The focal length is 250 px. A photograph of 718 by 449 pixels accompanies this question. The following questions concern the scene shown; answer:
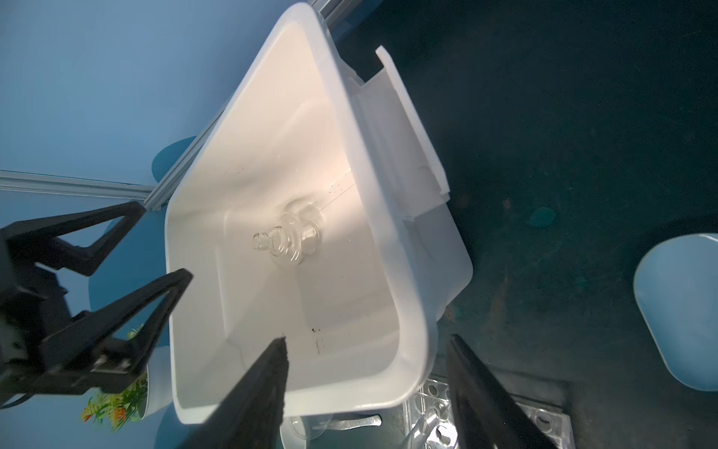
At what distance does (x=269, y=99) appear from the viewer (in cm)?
23.8

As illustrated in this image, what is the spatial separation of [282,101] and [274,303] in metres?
0.258

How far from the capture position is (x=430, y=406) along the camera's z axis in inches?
9.68

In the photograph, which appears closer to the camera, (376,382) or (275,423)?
(275,423)

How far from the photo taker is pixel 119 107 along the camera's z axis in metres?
0.454

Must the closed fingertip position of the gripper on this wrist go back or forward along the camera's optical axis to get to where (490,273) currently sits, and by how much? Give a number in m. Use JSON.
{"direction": "forward", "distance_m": 0.147}

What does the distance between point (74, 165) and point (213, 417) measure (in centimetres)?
84.6

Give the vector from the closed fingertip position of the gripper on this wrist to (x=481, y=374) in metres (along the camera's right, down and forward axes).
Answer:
(0.036, -0.005, -0.022)

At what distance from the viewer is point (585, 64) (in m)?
0.206

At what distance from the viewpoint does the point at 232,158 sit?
29.0cm

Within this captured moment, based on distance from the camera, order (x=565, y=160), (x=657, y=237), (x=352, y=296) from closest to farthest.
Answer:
1. (x=657, y=237)
2. (x=565, y=160)
3. (x=352, y=296)

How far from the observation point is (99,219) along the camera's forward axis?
22.5 centimetres

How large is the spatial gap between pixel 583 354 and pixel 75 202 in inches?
40.30

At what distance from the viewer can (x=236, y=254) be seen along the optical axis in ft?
1.148

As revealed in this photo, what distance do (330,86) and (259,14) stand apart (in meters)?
0.289

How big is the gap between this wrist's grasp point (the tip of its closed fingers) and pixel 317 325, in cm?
30.8

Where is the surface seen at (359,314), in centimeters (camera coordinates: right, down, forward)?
(-0.2, 13.5, 33.1)

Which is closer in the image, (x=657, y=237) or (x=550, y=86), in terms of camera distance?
(x=657, y=237)

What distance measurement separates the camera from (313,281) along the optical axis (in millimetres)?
385

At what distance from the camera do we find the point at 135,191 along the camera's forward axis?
0.729 metres

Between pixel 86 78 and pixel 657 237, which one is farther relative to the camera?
pixel 86 78

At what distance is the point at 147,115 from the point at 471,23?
0.571 meters

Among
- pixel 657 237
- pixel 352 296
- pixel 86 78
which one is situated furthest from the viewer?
pixel 86 78

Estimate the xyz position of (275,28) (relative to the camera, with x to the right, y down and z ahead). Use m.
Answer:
(-0.067, -0.127, 0.194)

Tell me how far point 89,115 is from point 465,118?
643 millimetres

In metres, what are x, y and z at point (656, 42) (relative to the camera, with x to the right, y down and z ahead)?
(0.216, -0.110, 0.182)

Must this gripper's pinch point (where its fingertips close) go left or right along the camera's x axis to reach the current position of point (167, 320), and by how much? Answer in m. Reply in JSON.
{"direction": "left", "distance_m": 0.150}
